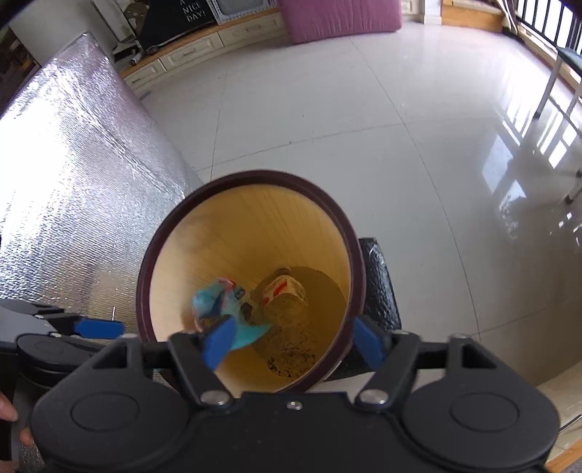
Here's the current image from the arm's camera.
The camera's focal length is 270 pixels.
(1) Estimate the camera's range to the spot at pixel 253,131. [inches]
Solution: about 41.7 inches
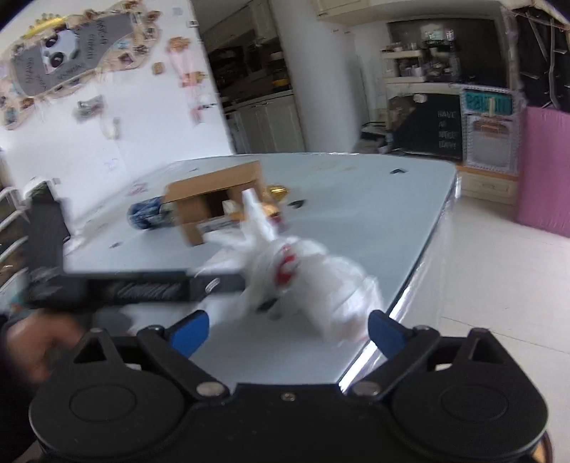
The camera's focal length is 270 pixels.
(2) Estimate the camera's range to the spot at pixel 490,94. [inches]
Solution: about 43.9 inches
